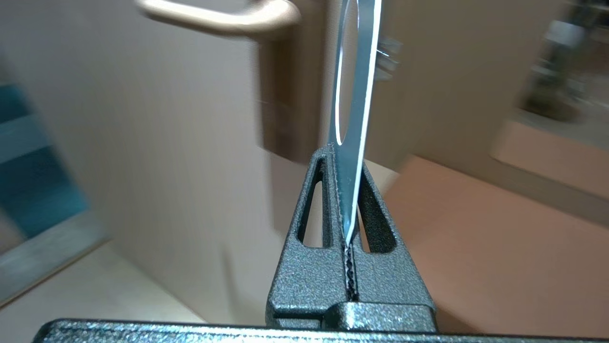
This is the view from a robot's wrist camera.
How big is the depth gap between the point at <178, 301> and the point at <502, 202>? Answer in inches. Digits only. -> 12.0
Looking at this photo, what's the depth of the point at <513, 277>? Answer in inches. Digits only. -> 23.9
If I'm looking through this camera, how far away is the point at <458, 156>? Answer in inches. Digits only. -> 33.5
